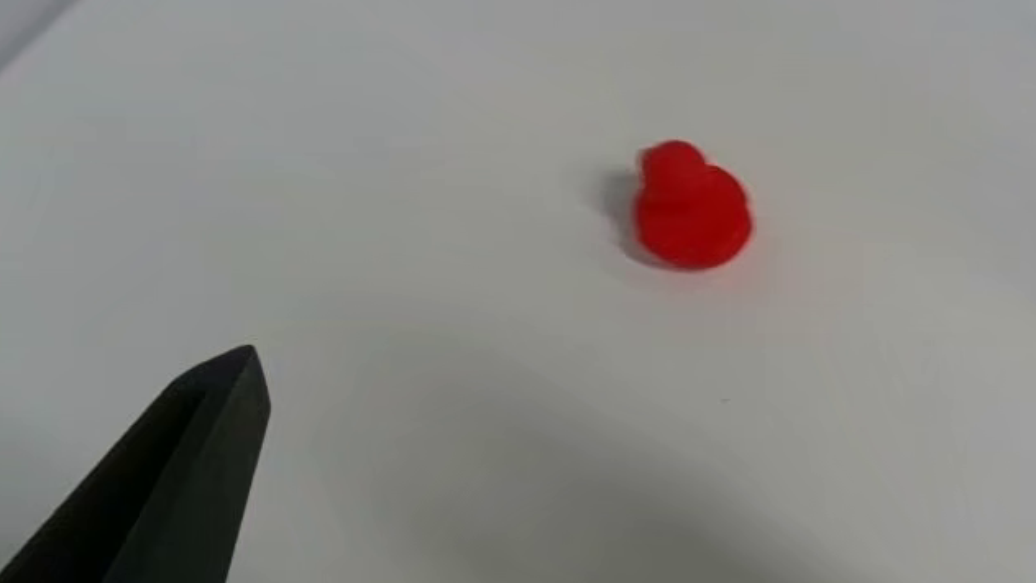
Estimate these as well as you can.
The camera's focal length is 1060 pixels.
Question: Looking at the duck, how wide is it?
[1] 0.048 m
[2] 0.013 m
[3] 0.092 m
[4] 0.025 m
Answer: [1]

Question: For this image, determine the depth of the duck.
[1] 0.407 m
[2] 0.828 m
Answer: [1]

